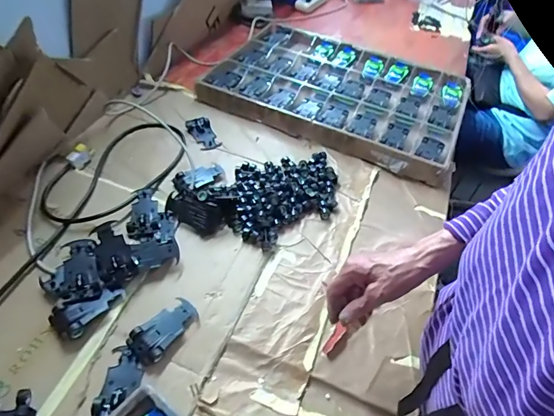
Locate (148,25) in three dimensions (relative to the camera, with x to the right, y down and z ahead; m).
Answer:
(-0.319, -0.452, 0.965)

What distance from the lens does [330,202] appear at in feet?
2.686

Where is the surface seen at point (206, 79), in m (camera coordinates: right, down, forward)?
(-0.184, -0.337, 1.022)

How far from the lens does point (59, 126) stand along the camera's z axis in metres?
0.837

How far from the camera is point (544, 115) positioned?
111.5cm

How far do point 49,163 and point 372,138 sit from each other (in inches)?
28.19

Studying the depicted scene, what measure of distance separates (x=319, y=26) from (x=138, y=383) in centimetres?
130.3

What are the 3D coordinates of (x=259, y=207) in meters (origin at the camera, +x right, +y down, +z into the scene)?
(-0.035, -0.001, 0.755)

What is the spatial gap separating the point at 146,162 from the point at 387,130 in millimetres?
575

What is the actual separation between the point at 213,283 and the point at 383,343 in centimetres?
29.8

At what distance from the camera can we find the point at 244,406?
0.564m

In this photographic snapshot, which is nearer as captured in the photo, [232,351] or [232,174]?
[232,351]

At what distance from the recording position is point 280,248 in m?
0.734

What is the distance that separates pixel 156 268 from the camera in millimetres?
666

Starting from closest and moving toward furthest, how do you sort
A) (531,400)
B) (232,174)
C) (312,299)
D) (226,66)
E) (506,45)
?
1. (531,400)
2. (312,299)
3. (232,174)
4. (226,66)
5. (506,45)

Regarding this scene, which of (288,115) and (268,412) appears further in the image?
(288,115)

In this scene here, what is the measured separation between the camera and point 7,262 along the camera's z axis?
655 millimetres

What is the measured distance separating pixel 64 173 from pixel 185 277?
0.363 metres

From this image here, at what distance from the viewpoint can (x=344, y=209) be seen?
82.2 centimetres

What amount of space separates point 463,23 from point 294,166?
1100 mm

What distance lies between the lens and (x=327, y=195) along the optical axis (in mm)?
825

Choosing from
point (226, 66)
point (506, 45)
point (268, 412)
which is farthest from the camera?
point (506, 45)

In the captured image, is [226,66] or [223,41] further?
[223,41]
